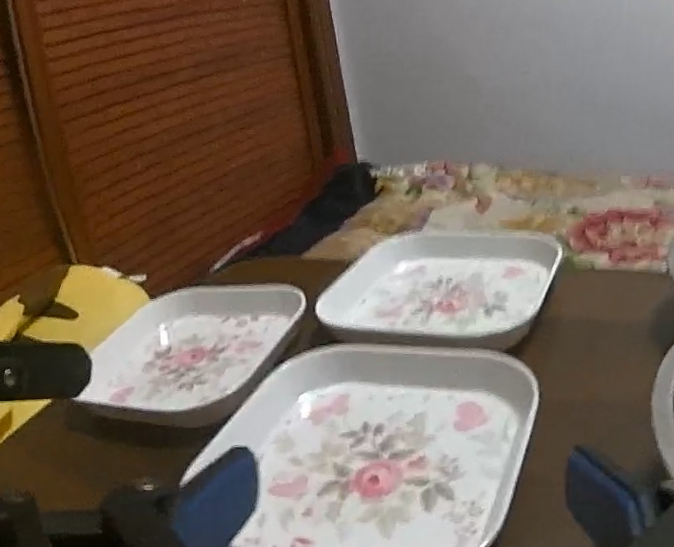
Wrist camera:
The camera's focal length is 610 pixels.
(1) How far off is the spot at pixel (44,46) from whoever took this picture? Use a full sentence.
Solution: From the viewpoint of this photo, the spot at pixel (44,46) is 31.4 in away.
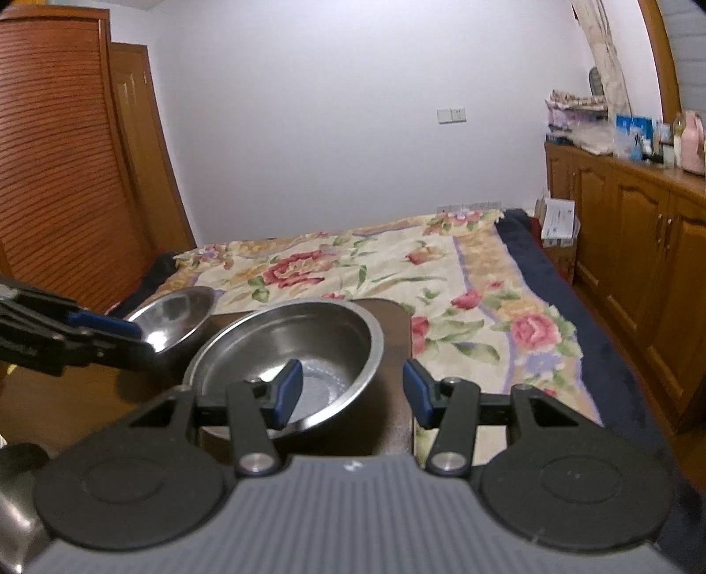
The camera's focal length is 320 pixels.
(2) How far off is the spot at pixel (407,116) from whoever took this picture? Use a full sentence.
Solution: From the viewpoint of this photo, the spot at pixel (407,116) is 66.1 in away.
